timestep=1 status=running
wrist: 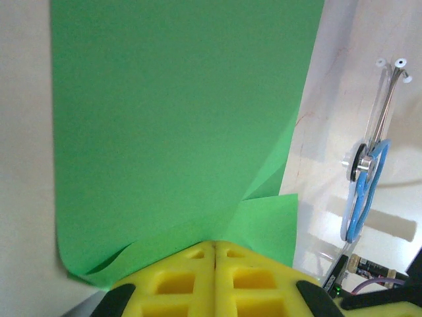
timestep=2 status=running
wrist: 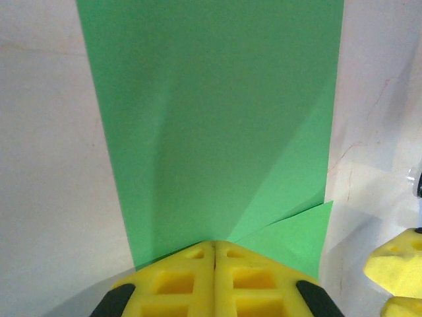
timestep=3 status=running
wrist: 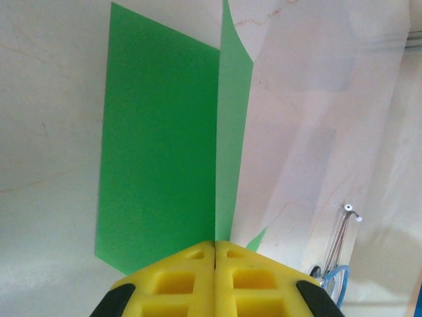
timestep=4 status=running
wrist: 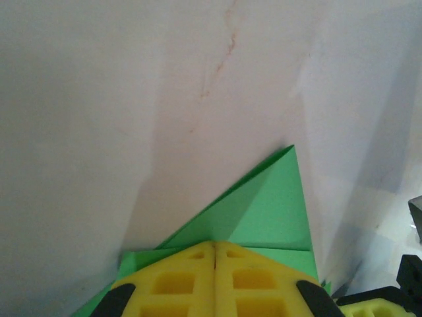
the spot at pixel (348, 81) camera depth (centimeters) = 13.1
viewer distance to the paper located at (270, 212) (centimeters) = 10.9
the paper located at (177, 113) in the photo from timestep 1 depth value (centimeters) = 6.5
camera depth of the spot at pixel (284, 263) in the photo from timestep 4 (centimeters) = 12.4
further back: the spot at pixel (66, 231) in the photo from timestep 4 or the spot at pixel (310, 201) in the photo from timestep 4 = spot at pixel (310, 201) in the photo from timestep 4
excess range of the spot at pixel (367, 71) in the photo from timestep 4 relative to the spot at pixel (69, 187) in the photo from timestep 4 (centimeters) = 8.0
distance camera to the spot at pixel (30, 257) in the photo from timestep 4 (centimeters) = 5.9
